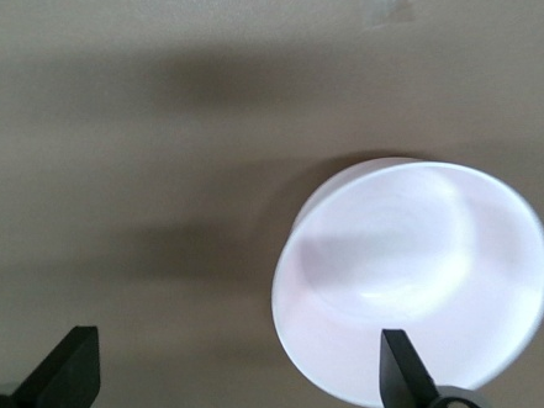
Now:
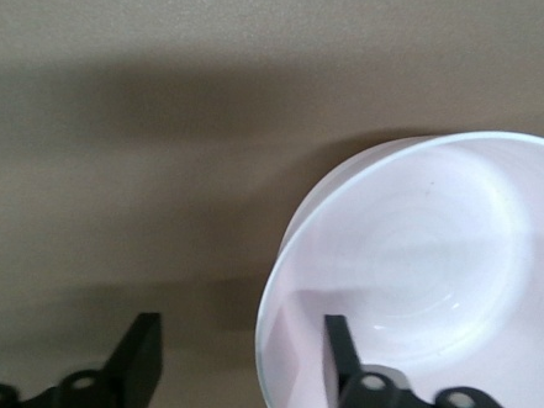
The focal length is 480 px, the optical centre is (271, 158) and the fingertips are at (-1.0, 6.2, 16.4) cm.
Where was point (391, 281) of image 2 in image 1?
[371, 258]
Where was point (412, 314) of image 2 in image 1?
[386, 284]
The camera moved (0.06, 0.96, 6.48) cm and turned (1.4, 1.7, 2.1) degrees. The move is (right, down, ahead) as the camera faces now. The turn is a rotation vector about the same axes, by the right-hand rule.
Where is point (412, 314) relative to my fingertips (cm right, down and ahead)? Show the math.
In image 1: (386, 284)
Lens distortion: small
Corrected for the turn = (386, 284) rotated by (-1.4, -1.7, -2.1) degrees = (376, 292)
Parallax in x = 376 - 412 = -36 px
Pixels from centre = 376 - 271 = 105 px
Depth = (focal length × move right - pixels from centre × move ahead) / parallax = (480 × 0.06 - 105 × 6.48) / (-36) = (28.8 - 680.4) / (-36) = -651.6 / (-36) = 18.1 cm
Right of the camera = (x - centre x) × depth / focal length = (412 - 271) × 18.1 / 480 = 5.3 cm
Down from the camera = (y - centre y) × depth / focal length = (314 - 158) × 18.1 / 480 = 5.9 cm
From the fingertips = (right, down, depth) - fingertips = (5.3, 5.9, 18.1) - (-1.0, 6.2, 16.4) = (6.3, -0.3, 1.7) cm
Between the fingers? no
